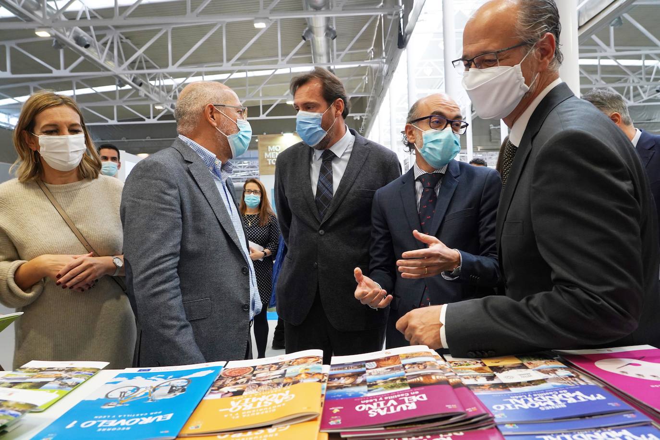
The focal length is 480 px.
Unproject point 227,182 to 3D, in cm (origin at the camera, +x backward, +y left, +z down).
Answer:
(-229, 49, -18)

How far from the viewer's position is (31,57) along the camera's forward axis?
1020cm

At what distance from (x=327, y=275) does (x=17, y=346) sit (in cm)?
139

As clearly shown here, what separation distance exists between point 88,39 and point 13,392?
9793 mm

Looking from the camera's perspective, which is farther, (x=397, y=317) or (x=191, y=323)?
(x=397, y=317)

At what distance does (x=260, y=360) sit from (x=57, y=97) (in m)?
1.73

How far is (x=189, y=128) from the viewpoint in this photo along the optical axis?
207 cm

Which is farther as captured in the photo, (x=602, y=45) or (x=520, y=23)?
(x=602, y=45)

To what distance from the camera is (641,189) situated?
43.0 inches

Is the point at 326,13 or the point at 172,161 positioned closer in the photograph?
the point at 172,161

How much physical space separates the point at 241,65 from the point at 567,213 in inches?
404

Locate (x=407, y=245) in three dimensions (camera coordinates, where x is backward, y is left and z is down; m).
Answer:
(-2.12, -0.35, 0.11)

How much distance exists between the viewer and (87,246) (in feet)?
6.89

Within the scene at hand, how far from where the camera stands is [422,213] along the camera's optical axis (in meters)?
2.16

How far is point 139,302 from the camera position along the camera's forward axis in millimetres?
1666

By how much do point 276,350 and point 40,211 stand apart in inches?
138

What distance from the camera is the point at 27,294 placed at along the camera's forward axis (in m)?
1.95

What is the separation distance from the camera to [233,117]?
2.16 meters

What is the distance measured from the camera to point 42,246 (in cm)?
202

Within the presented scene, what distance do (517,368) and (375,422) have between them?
0.41 meters

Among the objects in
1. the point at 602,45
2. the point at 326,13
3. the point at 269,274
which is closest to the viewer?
the point at 269,274

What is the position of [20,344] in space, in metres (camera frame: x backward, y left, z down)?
(-2.00, 1.30, 0.53)

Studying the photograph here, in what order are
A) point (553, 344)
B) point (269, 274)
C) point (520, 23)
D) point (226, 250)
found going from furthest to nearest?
1. point (269, 274)
2. point (226, 250)
3. point (520, 23)
4. point (553, 344)
